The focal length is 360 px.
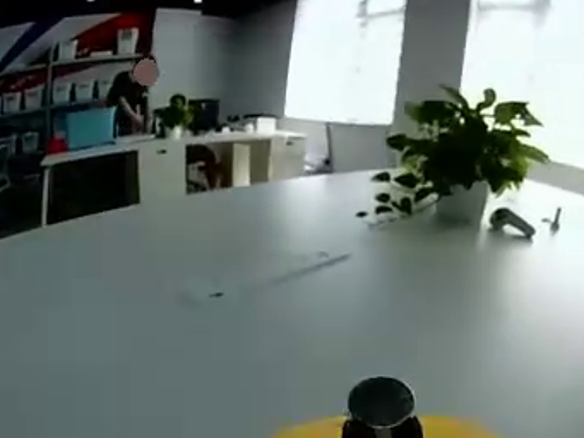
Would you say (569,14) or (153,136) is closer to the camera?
(569,14)

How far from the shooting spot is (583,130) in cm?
173.9

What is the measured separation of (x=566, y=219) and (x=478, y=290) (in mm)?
784

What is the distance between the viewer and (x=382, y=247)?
2.251 ft

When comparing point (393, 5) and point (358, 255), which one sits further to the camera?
point (393, 5)

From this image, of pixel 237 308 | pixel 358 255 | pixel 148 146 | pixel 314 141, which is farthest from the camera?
pixel 314 141

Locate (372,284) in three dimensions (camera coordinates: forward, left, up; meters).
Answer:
(0.538, -0.122, -0.100)

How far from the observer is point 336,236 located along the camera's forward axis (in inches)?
29.06

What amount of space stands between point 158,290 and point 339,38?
12.063 ft

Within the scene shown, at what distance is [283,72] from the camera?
14.106ft

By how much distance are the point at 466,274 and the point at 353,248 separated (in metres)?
0.215

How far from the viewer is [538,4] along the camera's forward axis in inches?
71.03

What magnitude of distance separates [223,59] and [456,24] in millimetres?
3811

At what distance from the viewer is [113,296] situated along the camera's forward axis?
0.492 metres

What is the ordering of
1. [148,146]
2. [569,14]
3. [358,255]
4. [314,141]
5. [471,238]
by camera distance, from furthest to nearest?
[314,141], [148,146], [569,14], [471,238], [358,255]

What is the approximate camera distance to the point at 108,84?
4.275 m

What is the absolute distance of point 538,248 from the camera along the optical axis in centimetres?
69.5

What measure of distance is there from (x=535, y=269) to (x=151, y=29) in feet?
18.310

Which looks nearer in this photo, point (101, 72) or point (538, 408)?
point (538, 408)

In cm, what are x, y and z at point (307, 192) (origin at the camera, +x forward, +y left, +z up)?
(109.5, -4.6, 8.0)

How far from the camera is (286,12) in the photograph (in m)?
4.159

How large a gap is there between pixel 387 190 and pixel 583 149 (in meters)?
1.675

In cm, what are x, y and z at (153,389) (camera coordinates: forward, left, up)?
(32.1, 14.9, -16.3)
